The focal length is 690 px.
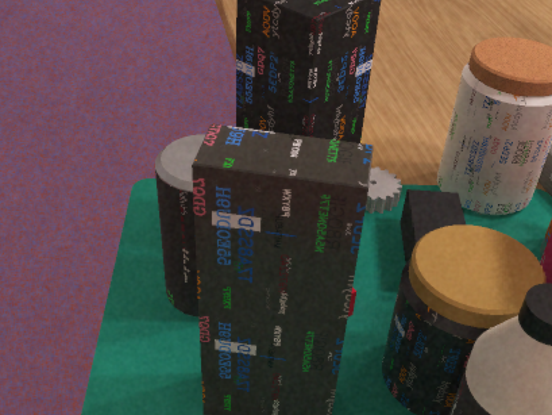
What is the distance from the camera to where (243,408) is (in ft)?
1.395

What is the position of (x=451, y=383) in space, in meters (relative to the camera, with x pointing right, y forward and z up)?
(0.107, 0.407, -0.107)

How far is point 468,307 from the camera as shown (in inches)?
14.79

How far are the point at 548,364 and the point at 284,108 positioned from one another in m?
0.250

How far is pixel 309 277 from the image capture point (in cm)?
35.0

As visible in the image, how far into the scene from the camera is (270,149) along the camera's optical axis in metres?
0.333

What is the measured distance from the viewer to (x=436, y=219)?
0.554m

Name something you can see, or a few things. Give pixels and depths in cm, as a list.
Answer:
- jar [504, 123]: 56.3 cm
- bottle [514, 404]: 32.8 cm

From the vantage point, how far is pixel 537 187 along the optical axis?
66.4 cm

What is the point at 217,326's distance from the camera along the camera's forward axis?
0.383 m

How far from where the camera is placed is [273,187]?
320 mm

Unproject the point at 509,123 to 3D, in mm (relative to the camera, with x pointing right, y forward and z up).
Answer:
(190, 562, 68)
